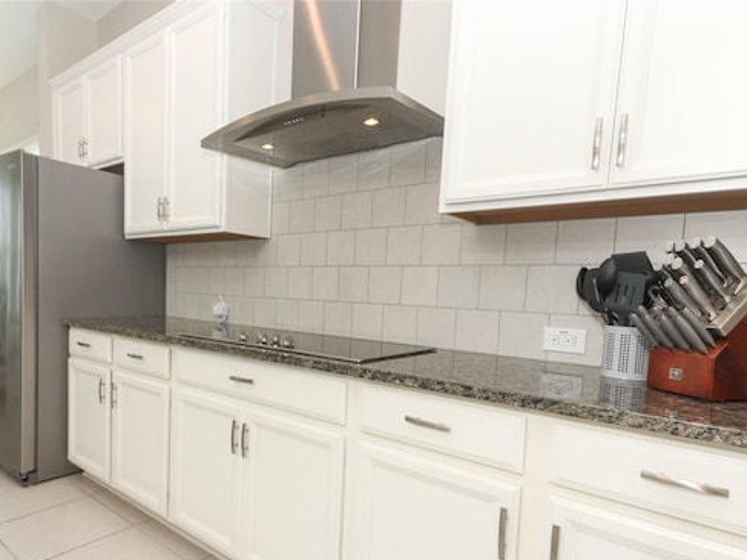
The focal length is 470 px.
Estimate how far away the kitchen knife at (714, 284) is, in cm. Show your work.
Edge pixels: (696, 259), (725, 307)
Actual size parallel to the image plane ≈ 12.6 cm
Size in the image = √((725 − 696)² + (307 − 259)²) = 56 px
Distance from the camera = focal length × actual size ÷ size in the image = 470 × 12.6 ÷ 56 = 105.8 cm
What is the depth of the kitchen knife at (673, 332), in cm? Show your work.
Edge pixels: (656, 307), (684, 351)
Actual size parallel to the image plane ≈ 11.6 cm
Size in the image = √((684 − 656)² + (351 − 307)²) = 52 px
Distance from the camera = focal length × actual size ÷ size in the image = 470 × 11.6 ÷ 52 = 104.8 cm
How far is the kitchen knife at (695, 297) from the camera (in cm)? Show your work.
Edge pixels: (681, 275), (712, 320)
Actual size parallel to the image plane ≈ 12.4 cm
Size in the image = √((712 − 681)² + (320 − 275)²) = 55 px
Distance from the camera = focal length × actual size ÷ size in the image = 470 × 12.4 ÷ 55 = 106.0 cm
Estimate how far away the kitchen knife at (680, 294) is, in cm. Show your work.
Edge pixels: (666, 277), (696, 312)
Actual size parallel to the image plane ≈ 10.5 cm
Size in the image = √((696 − 666)² + (312 − 277)²) = 46 px
Distance from the camera = focal length × actual size ÷ size in the image = 470 × 10.5 ÷ 46 = 107.3 cm
